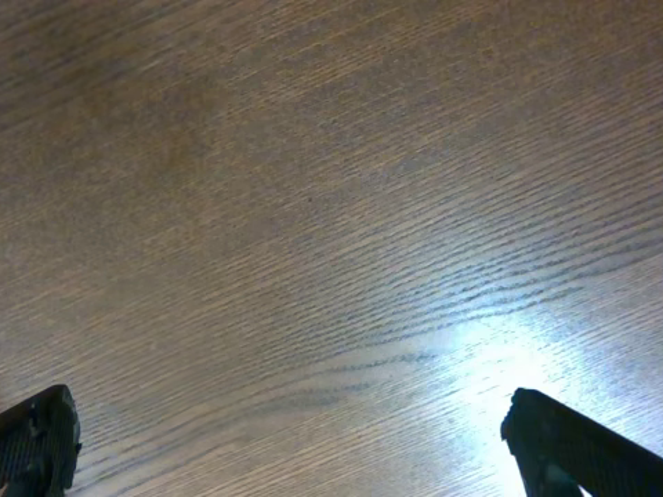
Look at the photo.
(1) Given 10 centimetres, is point 329,249 nearer the camera than that? Return a boolean.
Solution: False
(2) Tell me how far into the scene point 340,338 sits, measured from the camera.
Solution: 20.9 centimetres.
(3) What's the distance to point 421,279 from the camera position?
Solution: 20.9 centimetres.
